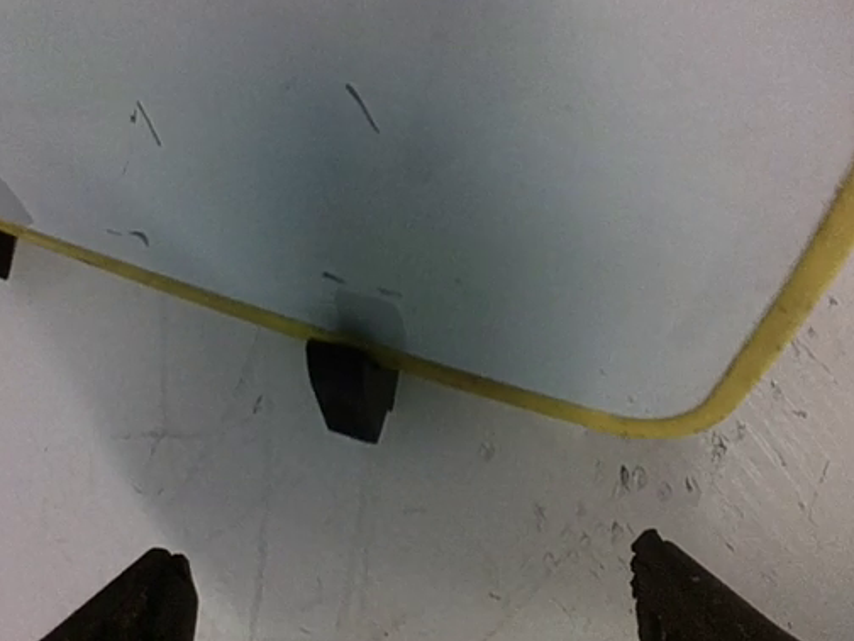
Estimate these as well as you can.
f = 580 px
Question: How far must I translate sideways so my jaws align with the whiteboard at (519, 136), in cm?
Answer: right by 1.2 cm

Question: gripper cam: up or down to line up with the whiteboard?
A) up B) down
Answer: A

